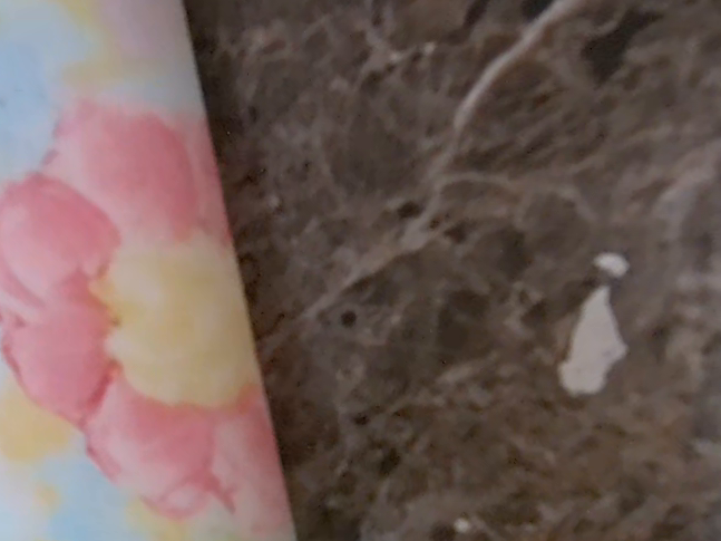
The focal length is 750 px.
**camera to the surface at (584, 165) distance pls
Tell me briefly.**
It's roughly 8.3cm from the lens.

**Would you say the surface at (240, 25) sits under 5cm away from the camera? (Y/N)**
N

**what's the real distance the surface at (520, 283) to the surface at (637, 406)
Tell me briefly.**
1.8cm

**Tell me the distance between the camera and the surface at (637, 406). Tell me briefly.**
It's roughly 8.5cm from the lens.

**Camera distance of the surface at (520, 283)? Tell me briefly.**
About 8.6cm from the camera.

